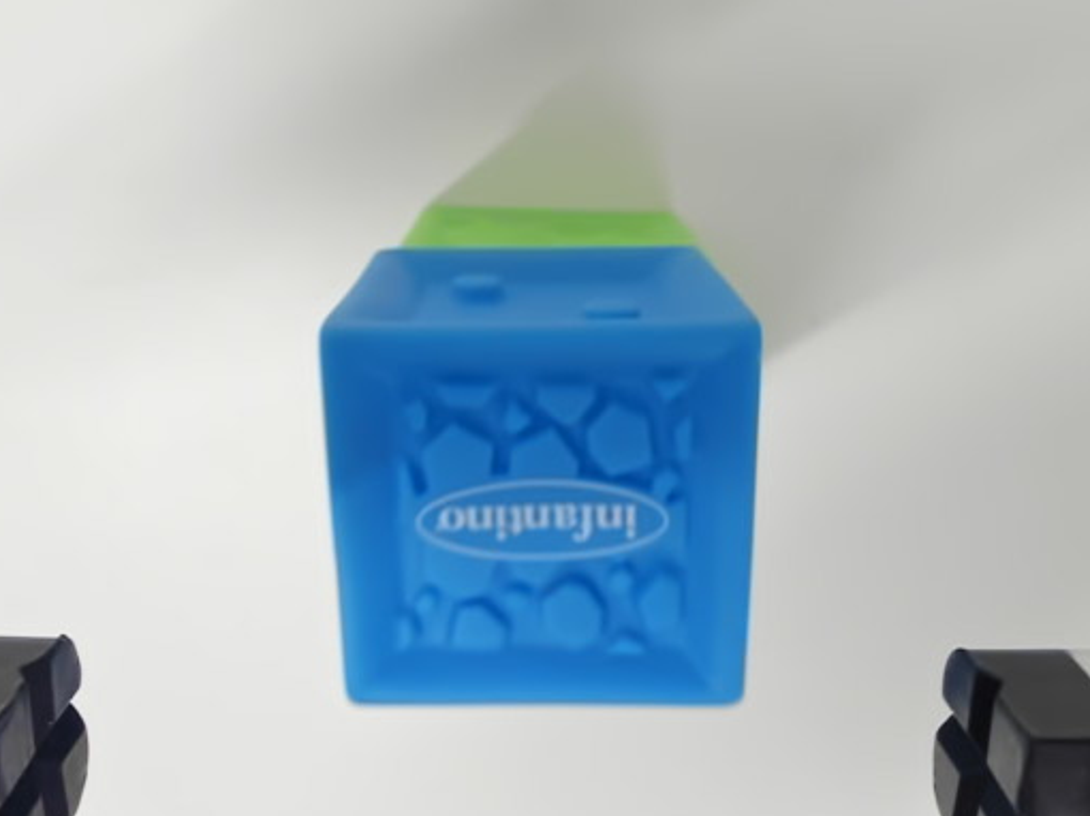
Width-wise, the blue cube at (x=543, y=413) comes in at 5.4 cm.
